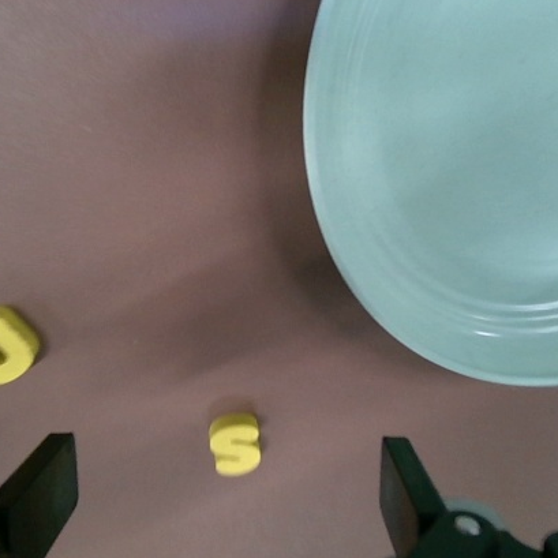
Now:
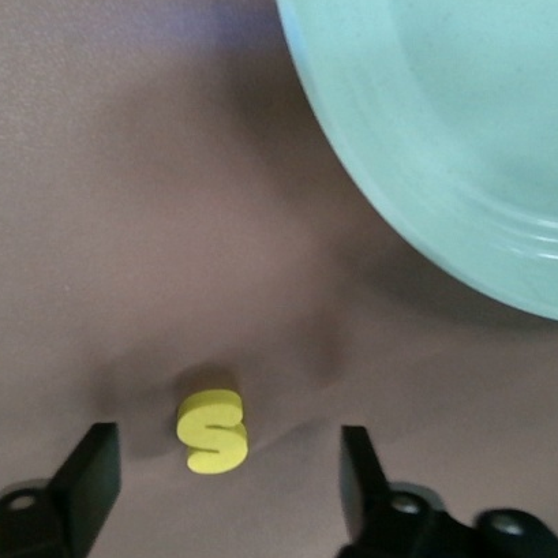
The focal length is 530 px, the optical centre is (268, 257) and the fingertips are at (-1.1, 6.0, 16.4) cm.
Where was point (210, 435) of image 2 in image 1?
[234, 448]
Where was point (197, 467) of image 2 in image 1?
[222, 470]
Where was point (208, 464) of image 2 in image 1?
[230, 468]
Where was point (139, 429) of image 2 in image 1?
[181, 442]
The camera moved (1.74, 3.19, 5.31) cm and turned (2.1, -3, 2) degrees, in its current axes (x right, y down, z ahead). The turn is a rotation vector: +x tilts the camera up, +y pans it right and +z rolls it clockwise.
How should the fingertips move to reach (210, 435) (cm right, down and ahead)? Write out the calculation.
Match in image 1: (234, 448)
Lens distortion: small
Without the rotation = (234, 448) rotated by (-2.1, 3, -2) degrees = (269, 471)
Shift in x = 269 − 210 = 59 px
Pixels from centre = 269 − 268 = 1 px
Depth = (focal length × move right − pixels from centre × move ahead) ÷ shift = (530 × 1.74 − 1 × 5.31) ÷ 59 = (922.2 − 5.31) ÷ 59 = 916.89 ÷ 59 = 15.5 cm
Right of the camera = (x − centre x) × depth ÷ focal length = (210 − 268) × 15.5 ÷ 530 = -1.7 cm
Down from the camera = (y − centre y) × depth ÷ focal length = (435 − 257) × 15.5 ÷ 530 = 5.2 cm
Offset = (right, down, depth) − fingertips = (-1.7, 5.2, 15.5) − (-1.1, 6.0, 16.4) = (-0.6, -0.8, -0.9) cm
Is that point where the fingertips would close? yes
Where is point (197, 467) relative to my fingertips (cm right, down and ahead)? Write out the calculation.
Match in image 1: (222, 470)
Lens distortion: small
Without the rotation = (222, 470) rotated by (-2.1, 3, -2) degrees = (257, 493)
Shift in x = 257 − 197 = 60 px
Pixels from centre = 257 − 268 = -11 px
Depth = (focal length × move right − pixels from centre × move ahead) ÷ shift = (530 × 1.74 − (-11) × 5.31) ÷ 60 = (922.2 − (-58.41)) ÷ 60 = 980.61 ÷ 60 = 16.3 cm
Right of the camera = (x − centre x) × depth ÷ focal length = (197 − 268) × 16.3 ÷ 530 = -2.2 cm
Down from the camera = (y − centre y) × depth ÷ focal length = (467 − 257) × 16.3 ÷ 530 = 6.5 cm
Offset = (right, down, depth) − fingertips = (-2.2, 6.5, 16.3) − (-1.1, 6.0, 16.4) = (-1.1, 0.5, -0.1) cm
Is that point where the fingertips would close? yes
